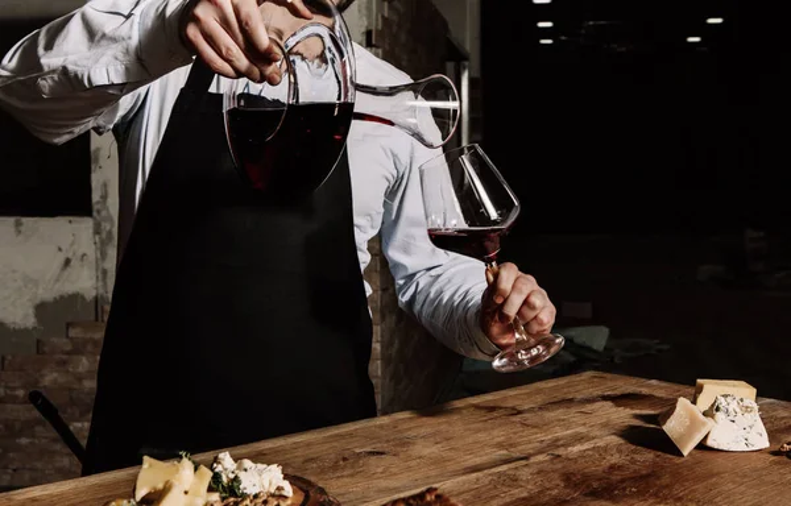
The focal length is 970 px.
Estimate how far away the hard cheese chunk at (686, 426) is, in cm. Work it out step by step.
Endpoints: (711, 418), (679, 453)
Real size ≈ 6.4 cm
Size in pixels = sqrt((711 - 679)^2 + (453 - 418)^2) = 47 px
Distance from the camera = focal length * real size / size in pixels = 970 * 6.4 / 47 = 132.1 cm
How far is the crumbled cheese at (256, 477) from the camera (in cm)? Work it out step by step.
Endpoints: (210, 485), (290, 485)
Real size ≈ 8.0 cm
Size in pixels = 290 - 210 = 80 px
Distance from the camera = focal length * real size / size in pixels = 970 * 8.0 / 80 = 97.0 cm
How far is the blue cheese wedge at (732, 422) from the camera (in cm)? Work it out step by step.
Endpoints: (704, 442), (769, 442)
Real size ≈ 9.1 cm
Size in pixels = 769 - 704 = 65 px
Distance from the camera = focal length * real size / size in pixels = 970 * 9.1 / 65 = 135.8 cm
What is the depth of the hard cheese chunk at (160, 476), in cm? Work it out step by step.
Endpoints: (136, 479), (193, 479)
Real size ≈ 5.6 cm
Size in pixels = 193 - 136 = 57 px
Distance from the camera = focal length * real size / size in pixels = 970 * 5.6 / 57 = 95.3 cm
